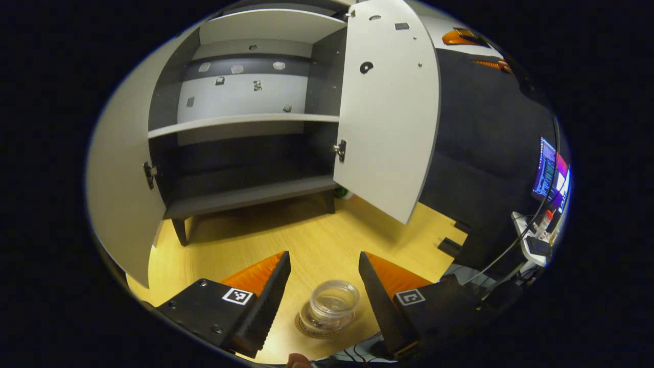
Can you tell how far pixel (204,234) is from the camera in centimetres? 32.5
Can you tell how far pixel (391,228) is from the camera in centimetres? 42.5
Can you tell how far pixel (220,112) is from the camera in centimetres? 41.6
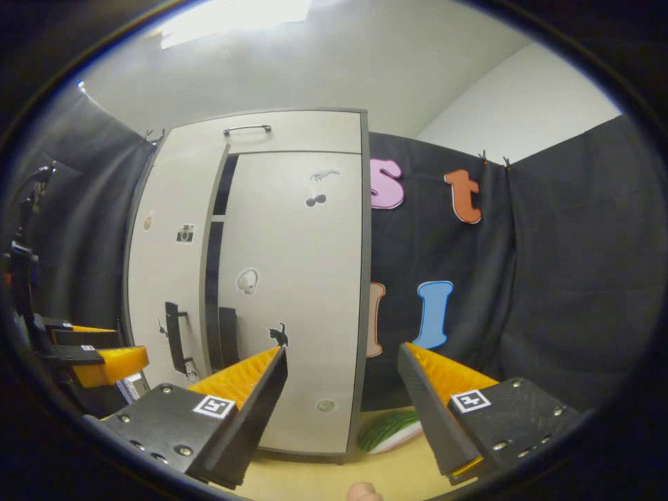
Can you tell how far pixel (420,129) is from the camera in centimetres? 171.9
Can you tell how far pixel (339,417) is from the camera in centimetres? 34.4
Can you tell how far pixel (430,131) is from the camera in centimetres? 159.8
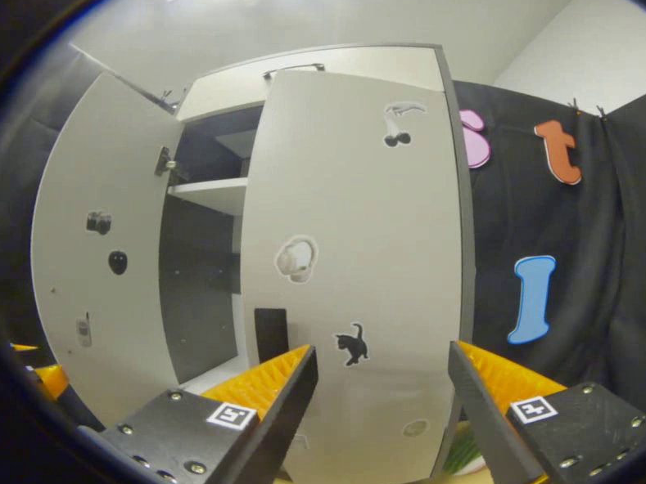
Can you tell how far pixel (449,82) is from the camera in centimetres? 30.7
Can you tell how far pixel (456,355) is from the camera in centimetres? 11.8
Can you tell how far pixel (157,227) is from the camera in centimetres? 36.0
